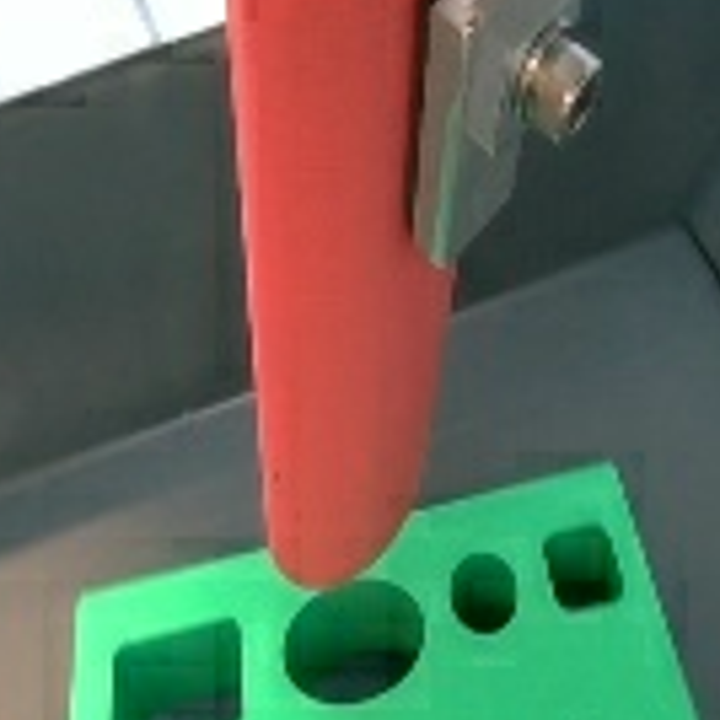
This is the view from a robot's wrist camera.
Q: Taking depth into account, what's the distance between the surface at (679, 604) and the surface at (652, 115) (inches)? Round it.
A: 7in
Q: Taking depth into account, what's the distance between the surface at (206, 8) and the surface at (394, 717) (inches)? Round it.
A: 11in
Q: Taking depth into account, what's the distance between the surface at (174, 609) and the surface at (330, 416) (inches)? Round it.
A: 8in
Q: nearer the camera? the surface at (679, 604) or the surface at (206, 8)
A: the surface at (679, 604)
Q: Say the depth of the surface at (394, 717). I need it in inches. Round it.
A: 12in
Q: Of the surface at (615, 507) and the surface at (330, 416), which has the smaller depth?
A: the surface at (330, 416)
